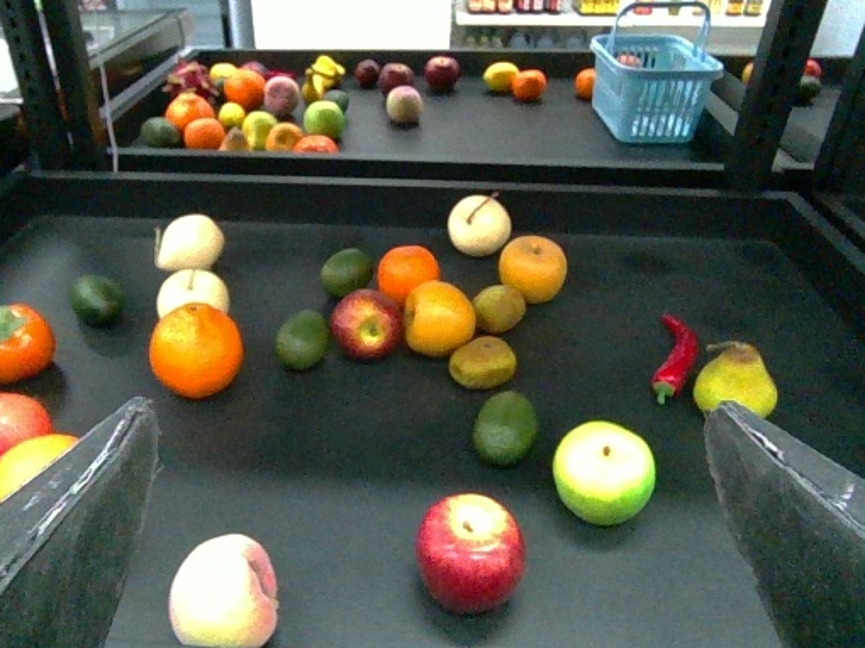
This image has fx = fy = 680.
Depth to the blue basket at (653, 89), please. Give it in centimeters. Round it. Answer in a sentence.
The estimated depth of the blue basket at (653, 89) from the camera is 132 cm.
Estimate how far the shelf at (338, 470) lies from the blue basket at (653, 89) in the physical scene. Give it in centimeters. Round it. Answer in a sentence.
The estimated distance from the shelf at (338, 470) to the blue basket at (653, 89) is 106 cm.
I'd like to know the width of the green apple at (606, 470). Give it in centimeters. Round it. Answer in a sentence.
The physical width of the green apple at (606, 470) comes out to 8 cm.
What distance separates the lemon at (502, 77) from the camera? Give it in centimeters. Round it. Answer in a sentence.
The estimated depth of the lemon at (502, 77) from the camera is 167 cm.
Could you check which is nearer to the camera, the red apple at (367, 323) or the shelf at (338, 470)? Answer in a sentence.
Looking at the red apple at (367, 323) and the shelf at (338, 470), the camera sits closer to the shelf.
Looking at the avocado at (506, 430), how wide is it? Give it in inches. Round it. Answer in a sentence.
The avocado at (506, 430) measures 2 in across.
